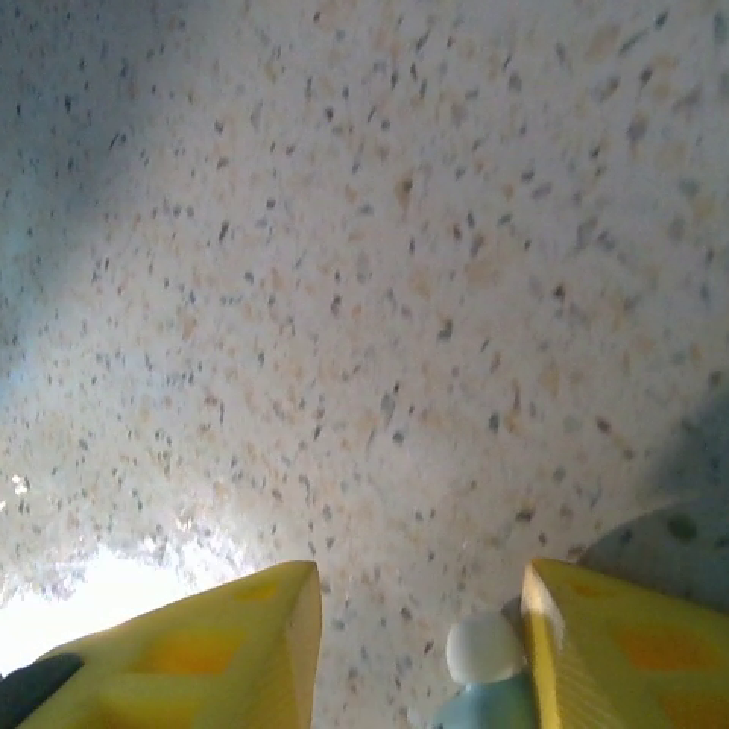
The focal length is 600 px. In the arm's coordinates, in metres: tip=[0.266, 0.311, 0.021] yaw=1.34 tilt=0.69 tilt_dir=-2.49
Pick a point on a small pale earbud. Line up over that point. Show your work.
Small pale earbud: at (483, 655)
Spot straight below the gripper: (454, 569)
Gap right in the picture: about 0.008 m
Gap up in the picture: about -0.012 m
Picture right, in the arm's axes = (cos(yaw), sin(yaw)) = (cos(1.34), sin(1.34)) = (0.229, 0.973)
Picture up, in the arm's axes = (-sin(yaw), cos(yaw)) = (-0.973, 0.229)
Move = gap right * picture right + gap up * picture up = 0.008 * (0.229, 0.973) + (-0.012) * (-0.973, 0.229) = (0.014, 0.005) m
Target = tip + move = (0.266, 0.311) + (0.014, 0.005) = (0.280, 0.316) m
Distance to move = sqrt(0.014^2 + 0.005^2) = 0.015 m
Lined up before the move (within 0.02 m)? 0.015 < 0.02, so yes
